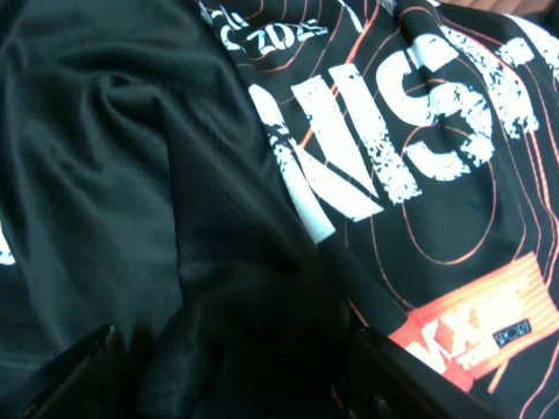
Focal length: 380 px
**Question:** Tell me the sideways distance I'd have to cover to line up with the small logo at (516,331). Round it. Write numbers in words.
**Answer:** Eight centimetres right.

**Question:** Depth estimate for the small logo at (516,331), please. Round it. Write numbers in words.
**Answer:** Eleven centimetres.

